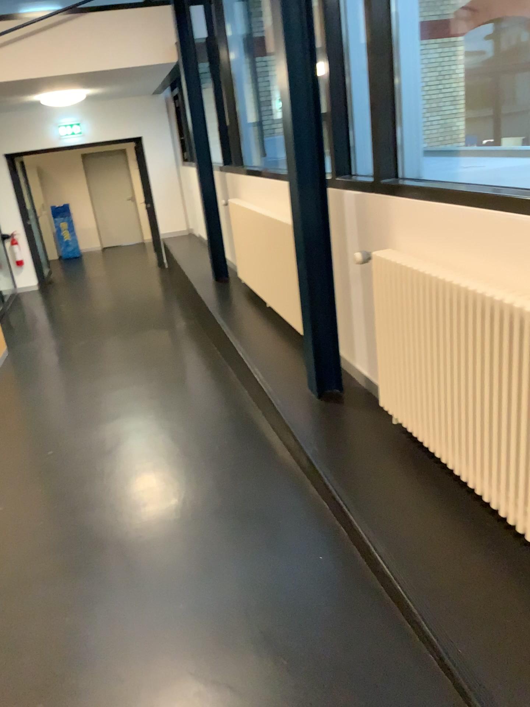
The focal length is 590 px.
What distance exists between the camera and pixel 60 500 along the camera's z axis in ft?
9.63

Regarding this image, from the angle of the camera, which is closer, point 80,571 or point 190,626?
point 190,626

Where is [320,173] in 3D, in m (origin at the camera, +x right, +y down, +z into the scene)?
(0.28, -0.85, 2.91)

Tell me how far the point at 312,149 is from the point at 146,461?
1857 millimetres

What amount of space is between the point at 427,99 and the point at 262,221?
1.84 meters

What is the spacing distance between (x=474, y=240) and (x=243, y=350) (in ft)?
7.80

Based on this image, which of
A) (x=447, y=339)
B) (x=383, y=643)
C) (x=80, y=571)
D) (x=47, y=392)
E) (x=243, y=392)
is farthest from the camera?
(x=47, y=392)

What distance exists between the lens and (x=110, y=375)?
486 cm

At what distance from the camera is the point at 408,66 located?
255 centimetres

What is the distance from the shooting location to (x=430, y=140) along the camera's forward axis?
266 centimetres

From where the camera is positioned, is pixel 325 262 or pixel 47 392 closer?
pixel 325 262

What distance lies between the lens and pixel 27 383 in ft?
16.2

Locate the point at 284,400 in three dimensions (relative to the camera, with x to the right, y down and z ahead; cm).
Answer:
(11, 30, 324)

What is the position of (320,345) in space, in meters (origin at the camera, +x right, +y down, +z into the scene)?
(0.30, 0.00, 3.16)

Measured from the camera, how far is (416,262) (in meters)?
2.34

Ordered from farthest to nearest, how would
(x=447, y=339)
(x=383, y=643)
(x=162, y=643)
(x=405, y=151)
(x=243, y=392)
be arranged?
(x=243, y=392) → (x=405, y=151) → (x=447, y=339) → (x=162, y=643) → (x=383, y=643)

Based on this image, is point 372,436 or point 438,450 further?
point 372,436

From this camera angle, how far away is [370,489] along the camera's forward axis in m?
2.38

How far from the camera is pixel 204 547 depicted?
7.75 ft

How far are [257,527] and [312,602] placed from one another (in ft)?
1.71

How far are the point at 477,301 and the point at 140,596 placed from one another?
1.55 metres

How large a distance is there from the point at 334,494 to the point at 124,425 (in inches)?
72.5

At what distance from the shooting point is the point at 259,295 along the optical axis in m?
4.77
